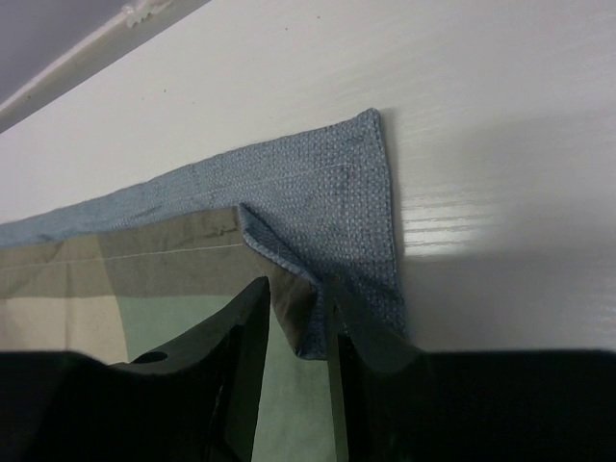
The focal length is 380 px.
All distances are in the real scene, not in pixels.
The spot at pixel (256, 182) and the spot at pixel (3, 132) sit about 0.39m from each other.
The spot at pixel (4, 130) and the spot at pixel (307, 33) sit about 0.42m from each other.
The spot at pixel (79, 235) and the spot at pixel (57, 128) sit about 0.11m from each other.
From the lens, the spot at pixel (57, 128) is about 0.34m away.
